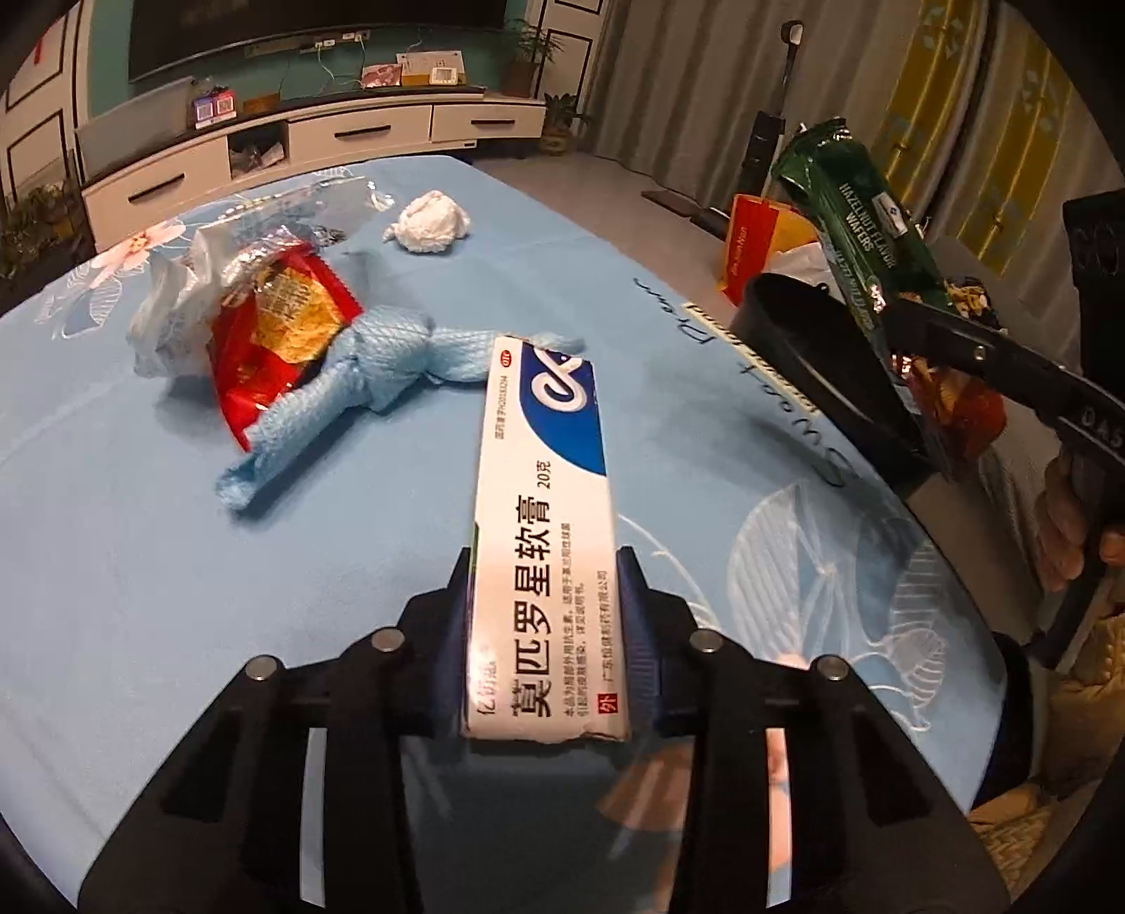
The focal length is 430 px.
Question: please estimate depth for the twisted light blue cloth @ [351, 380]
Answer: roughly 14.2 cm

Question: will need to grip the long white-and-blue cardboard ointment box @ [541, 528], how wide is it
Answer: roughly 3.9 cm

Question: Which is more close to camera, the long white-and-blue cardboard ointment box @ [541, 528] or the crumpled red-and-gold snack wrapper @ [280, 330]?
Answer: the long white-and-blue cardboard ointment box

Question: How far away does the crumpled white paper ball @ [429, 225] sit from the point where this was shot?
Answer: roughly 22.7 cm

